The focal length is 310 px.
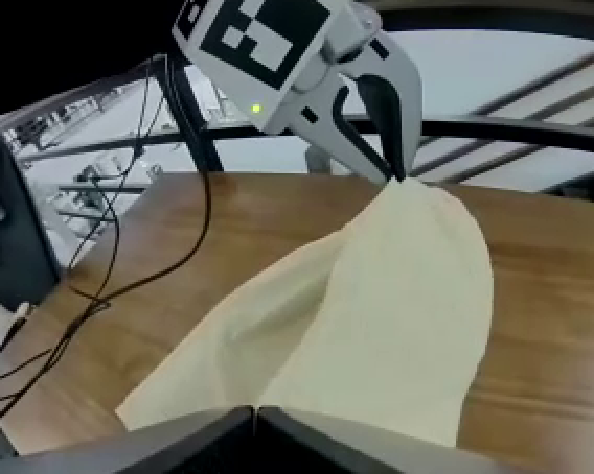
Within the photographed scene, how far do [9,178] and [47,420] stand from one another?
1.575 feet

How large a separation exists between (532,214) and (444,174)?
71.80 inches

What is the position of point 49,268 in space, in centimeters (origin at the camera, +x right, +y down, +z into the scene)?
(-54.8, 6.5, 57.3)

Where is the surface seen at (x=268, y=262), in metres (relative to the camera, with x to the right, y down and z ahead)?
(-0.039, 0.035, 0.439)

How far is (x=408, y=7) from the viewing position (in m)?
0.396

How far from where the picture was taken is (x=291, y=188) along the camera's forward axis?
22.24 inches

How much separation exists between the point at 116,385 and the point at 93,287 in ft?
0.717

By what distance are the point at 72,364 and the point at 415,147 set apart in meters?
0.489

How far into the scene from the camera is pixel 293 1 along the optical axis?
5.35 inches

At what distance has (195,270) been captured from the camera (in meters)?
0.453

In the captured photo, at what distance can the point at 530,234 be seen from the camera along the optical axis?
0.383 meters

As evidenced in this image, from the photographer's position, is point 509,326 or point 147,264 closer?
point 509,326

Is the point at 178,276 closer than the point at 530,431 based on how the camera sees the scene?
No

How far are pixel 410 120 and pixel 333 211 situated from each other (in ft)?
0.910

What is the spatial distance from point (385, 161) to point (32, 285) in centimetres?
80.7

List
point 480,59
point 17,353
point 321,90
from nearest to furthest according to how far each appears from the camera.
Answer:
point 321,90, point 17,353, point 480,59

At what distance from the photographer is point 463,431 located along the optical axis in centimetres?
24.0

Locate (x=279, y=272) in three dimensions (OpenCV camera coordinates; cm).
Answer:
(-2.2, 4.6, 39.9)

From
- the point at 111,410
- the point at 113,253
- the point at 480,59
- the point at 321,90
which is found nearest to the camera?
the point at 321,90

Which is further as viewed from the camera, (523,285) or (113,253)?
(113,253)

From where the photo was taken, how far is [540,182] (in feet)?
5.871

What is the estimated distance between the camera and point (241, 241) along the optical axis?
0.484 meters

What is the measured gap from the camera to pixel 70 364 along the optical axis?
0.357 metres
